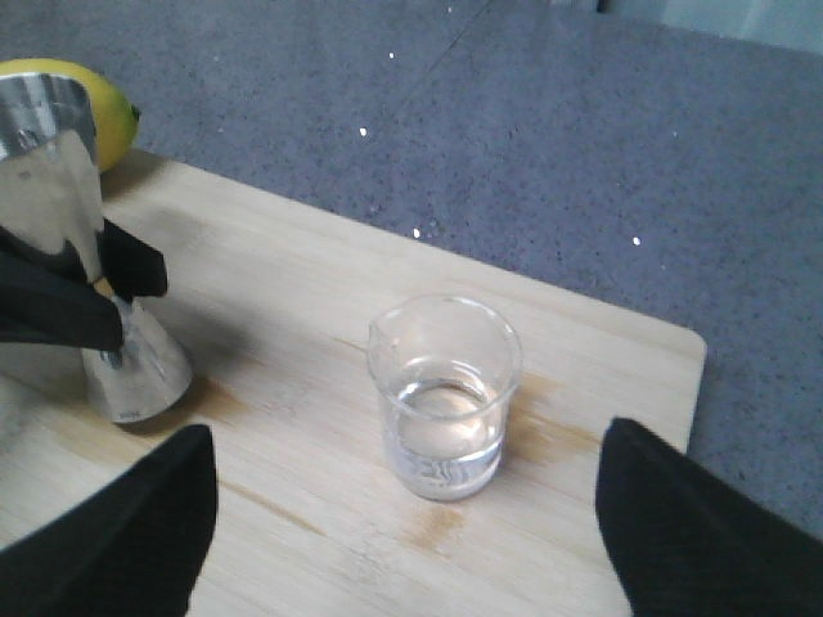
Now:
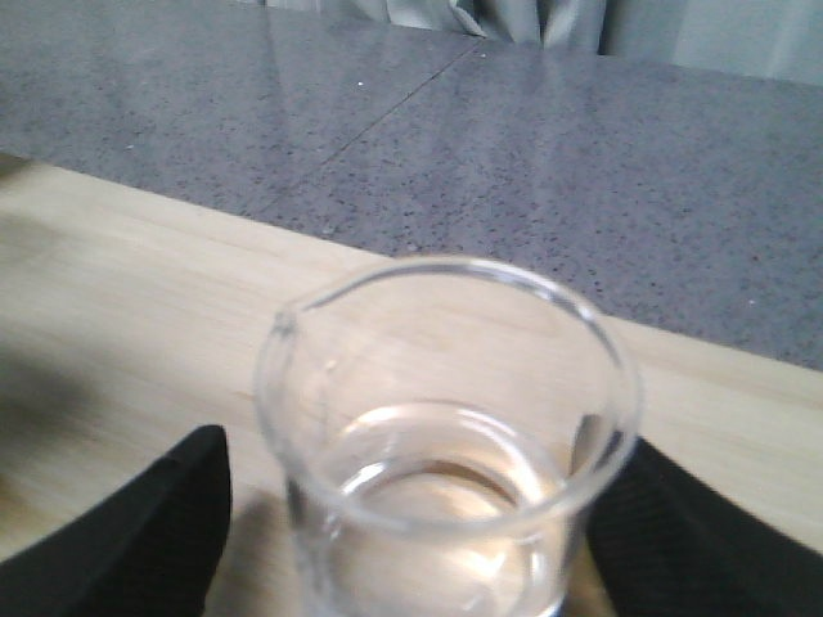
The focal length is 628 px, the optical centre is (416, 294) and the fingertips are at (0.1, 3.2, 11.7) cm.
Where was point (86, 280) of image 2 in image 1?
[229, 260]
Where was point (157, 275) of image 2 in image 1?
[272, 257]
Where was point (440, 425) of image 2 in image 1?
[444, 366]
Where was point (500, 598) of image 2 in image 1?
[474, 444]
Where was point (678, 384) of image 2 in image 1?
[589, 334]
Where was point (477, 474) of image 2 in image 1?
[463, 389]
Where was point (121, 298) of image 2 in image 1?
[253, 274]
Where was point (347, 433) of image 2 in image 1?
[401, 370]
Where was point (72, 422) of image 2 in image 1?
[245, 354]
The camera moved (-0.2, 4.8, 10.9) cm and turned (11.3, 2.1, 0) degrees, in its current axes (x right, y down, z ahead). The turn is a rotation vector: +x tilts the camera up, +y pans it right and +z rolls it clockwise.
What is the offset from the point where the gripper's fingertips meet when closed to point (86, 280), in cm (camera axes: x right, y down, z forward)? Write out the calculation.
In image 1: (229, 260)
Lens distortion: small
Without the rotation = (229, 260) rotated by (-11.3, -2.1, 0) degrees = (202, 385)
Disparity in x = 202 - 86 = 116 px
Pixels from centre = 202 - 416 = -214 px
Depth = (focal length · move right - pixels from centre · move ahead) / disparity = (628 · (-0.2) - (-214) · 10.9) / 116 = (-125.6 - (-2332.6)) / 116 = 2207 / 116 = 19.0 cm
Right of the camera = (x - centre x) · depth / focal length = (86 - 416) · 19.0 / 628 = -10.0 cm
Down from the camera = (y - centre y) · depth / focal length = (280 - 294) · 19.0 / 628 = -0.4 cm
Offset = (right, down, depth) - fingertips = (-10.0, -0.4, 19.0) - (0.1, 3.2, 11.7) = (-10.1, -3.6, 7.3) cm
Between the fingers? no
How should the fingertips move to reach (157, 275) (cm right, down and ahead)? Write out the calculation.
In image 1: (272, 257)
Lens distortion: small
Without the rotation = (272, 257) rotated by (-11.3, -2.1, 0) degrees = (246, 382)
Disparity in y = 382 - 275 = 107 px
Pixels from centre = 382 - 294 = 88 px
Depth = (focal length · move down - pixels from centre · move ahead) / disparity = (628 · 4.8 - 88 · 10.9) / 107 = (3014.4 - 959.2) / 107 = 2055.2 / 107 = 19.2 cm
Right of the camera = (x - centre x) · depth / focal length = (157 - 416) · 19.2 / 628 = -7.9 cm
Down from the camera = (y - centre y) · depth / focal length = (275 - 294) · 19.2 / 628 = -0.6 cm
Offset = (right, down, depth) - fingertips = (-7.9, -0.6, 19.2) - (0.1, 3.2, 11.7) = (-8.0, -3.8, 7.5) cm
Between the fingers? no
